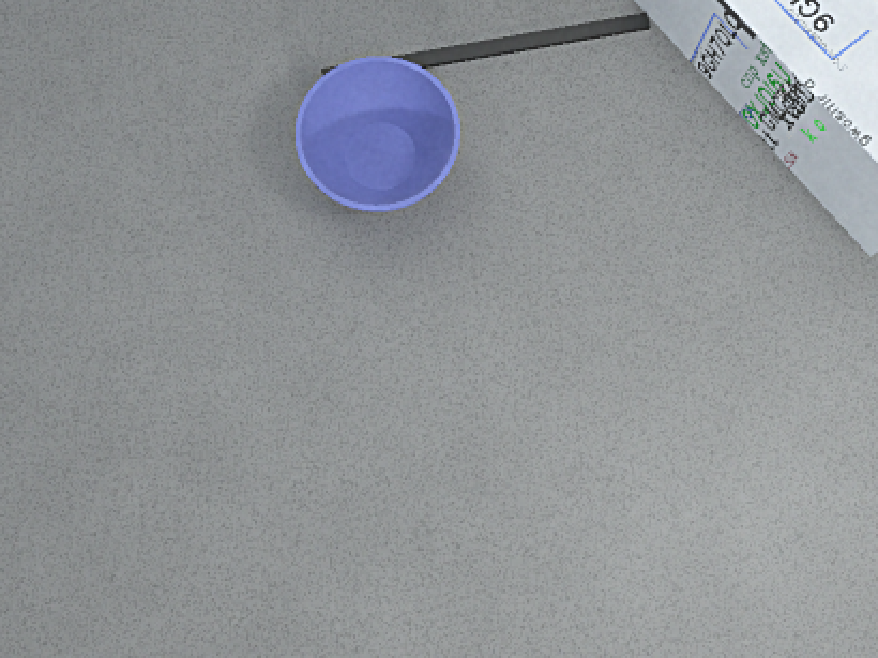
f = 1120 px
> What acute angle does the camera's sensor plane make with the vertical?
78°
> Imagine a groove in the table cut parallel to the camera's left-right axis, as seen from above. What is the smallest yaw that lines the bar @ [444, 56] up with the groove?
11°
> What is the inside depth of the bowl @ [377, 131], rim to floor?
0.041 meters
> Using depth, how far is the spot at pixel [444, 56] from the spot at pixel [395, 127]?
0.059 meters
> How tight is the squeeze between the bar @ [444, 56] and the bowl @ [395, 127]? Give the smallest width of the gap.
0.022 meters
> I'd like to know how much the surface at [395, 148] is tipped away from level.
0°
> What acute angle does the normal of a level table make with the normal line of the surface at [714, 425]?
0°
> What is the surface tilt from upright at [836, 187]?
0°
